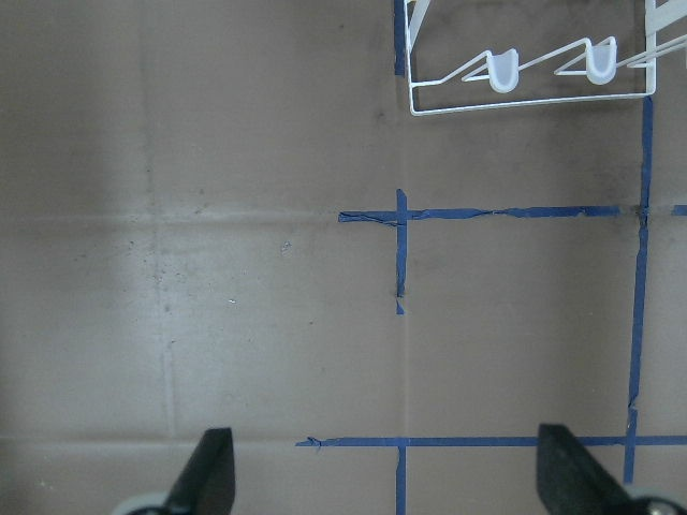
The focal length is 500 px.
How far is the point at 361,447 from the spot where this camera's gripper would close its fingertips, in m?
0.399

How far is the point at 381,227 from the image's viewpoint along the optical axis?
50.2 cm

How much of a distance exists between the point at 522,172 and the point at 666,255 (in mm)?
167

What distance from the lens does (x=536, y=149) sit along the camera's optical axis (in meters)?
0.488

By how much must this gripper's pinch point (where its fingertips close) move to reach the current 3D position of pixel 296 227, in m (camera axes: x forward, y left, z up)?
(0.345, 0.061, 0.088)

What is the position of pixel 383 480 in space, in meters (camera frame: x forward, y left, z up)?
(0.535, -0.041, -0.239)

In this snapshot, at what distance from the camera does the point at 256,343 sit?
52.2 cm

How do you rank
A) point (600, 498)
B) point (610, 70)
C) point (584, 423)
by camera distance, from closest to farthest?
point (600, 498), point (610, 70), point (584, 423)

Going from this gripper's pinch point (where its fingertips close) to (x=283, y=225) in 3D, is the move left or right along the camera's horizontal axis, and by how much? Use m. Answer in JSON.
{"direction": "left", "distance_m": 0.074}

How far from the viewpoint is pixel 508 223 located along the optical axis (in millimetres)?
497

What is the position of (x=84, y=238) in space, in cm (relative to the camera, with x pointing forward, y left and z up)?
(51.4, 26.9, 1.9)

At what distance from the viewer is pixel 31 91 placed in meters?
0.497

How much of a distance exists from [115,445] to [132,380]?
78 mm

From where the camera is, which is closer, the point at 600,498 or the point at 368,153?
the point at 600,498

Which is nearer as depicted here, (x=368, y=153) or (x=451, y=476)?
(x=368, y=153)

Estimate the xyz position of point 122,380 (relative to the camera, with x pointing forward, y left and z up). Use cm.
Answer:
(53.2, 23.8, -13.1)

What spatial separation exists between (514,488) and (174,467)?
367 millimetres

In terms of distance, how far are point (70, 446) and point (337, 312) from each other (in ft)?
1.084

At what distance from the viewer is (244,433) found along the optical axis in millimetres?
535

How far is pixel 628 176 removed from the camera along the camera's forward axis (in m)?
0.487

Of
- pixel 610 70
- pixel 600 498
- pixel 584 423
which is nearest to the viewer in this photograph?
pixel 600 498

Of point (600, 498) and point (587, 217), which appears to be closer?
point (600, 498)

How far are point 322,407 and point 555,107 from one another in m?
0.381

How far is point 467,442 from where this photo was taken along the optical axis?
1.727 ft

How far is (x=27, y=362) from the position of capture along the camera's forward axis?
0.533 m

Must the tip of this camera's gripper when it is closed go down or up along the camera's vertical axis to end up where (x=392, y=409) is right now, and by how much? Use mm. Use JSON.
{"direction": "down", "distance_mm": 102}

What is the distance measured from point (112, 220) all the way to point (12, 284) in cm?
13.1
